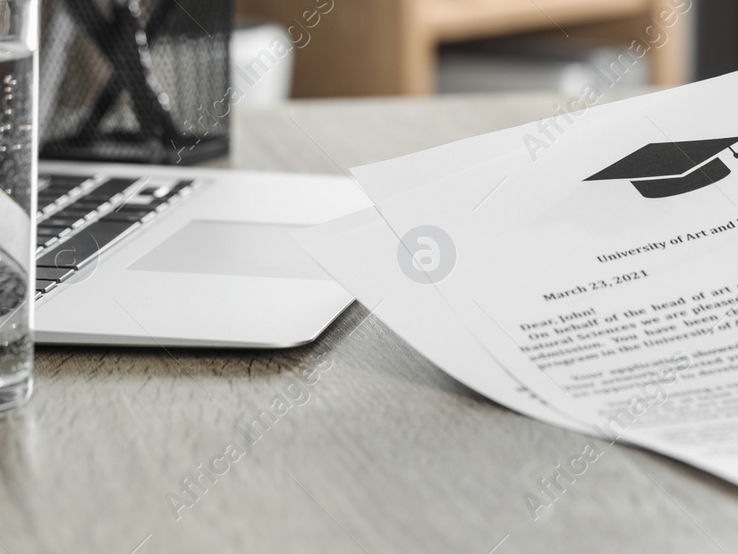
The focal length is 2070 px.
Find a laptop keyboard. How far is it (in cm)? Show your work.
Position in the image: (93, 217)
Endpoints: (36, 250), (191, 179)
Size in pixels = sqrt((191 - 36)^2 + (250 - 179)^2) = 170 px
Physical size: about 6.1 cm
Depth = focal length * physical size / size in pixels = 2070 * 6.1 / 170 = 74.3 cm
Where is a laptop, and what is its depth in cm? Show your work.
Position in the image: (183, 255)
Endpoints: (38, 255), (367, 207)
Size in pixels = sqrt((367 - 38)^2 + (255 - 207)^2) = 332 px
Physical size: about 11.3 cm
Depth = focal length * physical size / size in pixels = 2070 * 11.3 / 332 = 70.5 cm
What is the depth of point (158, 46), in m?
0.912
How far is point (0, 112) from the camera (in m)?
0.595
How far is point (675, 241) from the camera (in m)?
0.649
